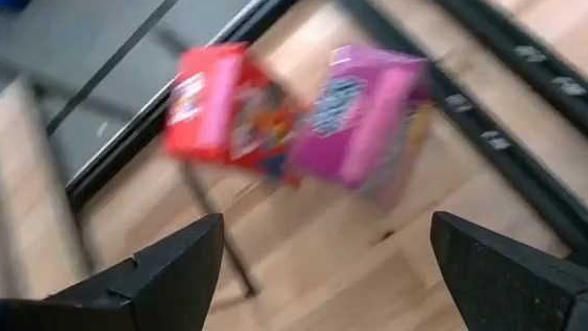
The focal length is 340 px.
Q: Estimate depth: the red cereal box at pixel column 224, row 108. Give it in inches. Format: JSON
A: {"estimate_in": 8.0}
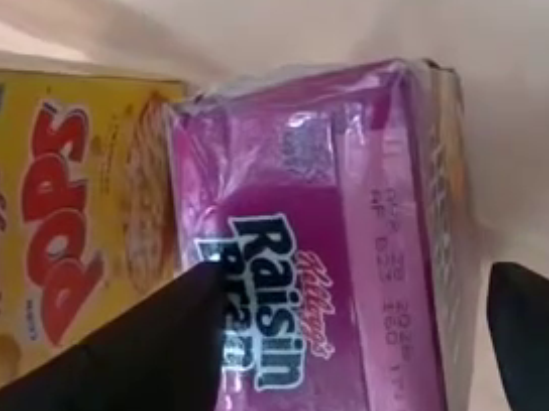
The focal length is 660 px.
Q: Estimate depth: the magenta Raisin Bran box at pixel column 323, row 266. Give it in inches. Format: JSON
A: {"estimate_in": 4.2}
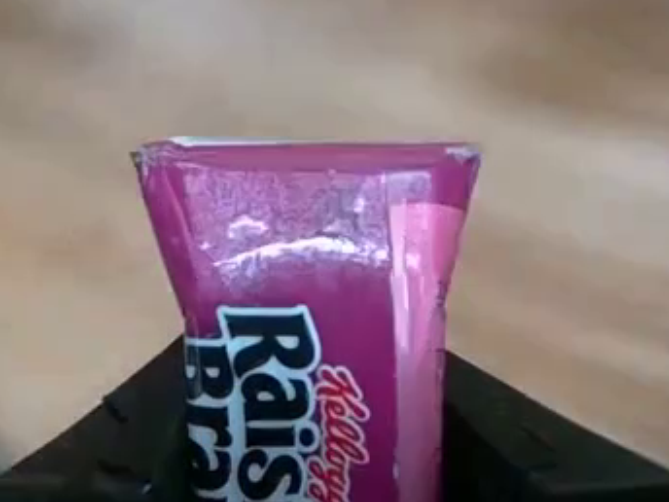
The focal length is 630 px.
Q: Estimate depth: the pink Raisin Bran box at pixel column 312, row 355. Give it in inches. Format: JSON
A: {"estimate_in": 2.8}
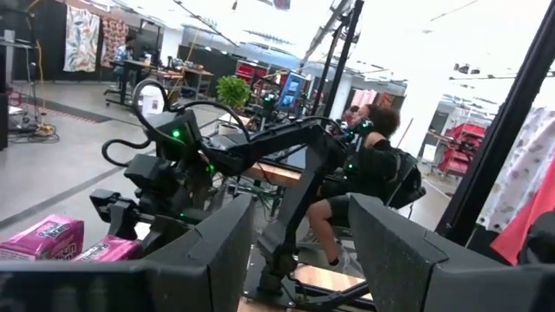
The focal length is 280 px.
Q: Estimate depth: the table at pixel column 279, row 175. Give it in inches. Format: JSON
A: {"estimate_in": 66.4}
